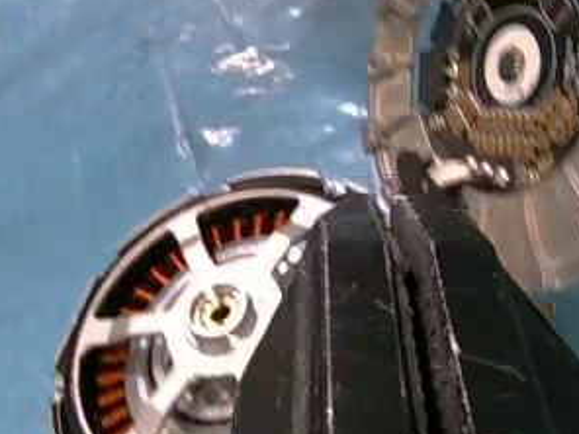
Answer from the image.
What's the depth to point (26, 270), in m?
Point (26, 270) has a depth from the camera of 0.268 m.

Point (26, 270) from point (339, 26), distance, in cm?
The straight-line distance between point (26, 270) and point (339, 26) is 14.6 cm.

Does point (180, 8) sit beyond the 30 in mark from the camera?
No.

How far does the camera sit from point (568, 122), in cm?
The camera sees point (568, 122) at a depth of 14.8 cm.

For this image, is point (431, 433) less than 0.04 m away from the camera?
No.

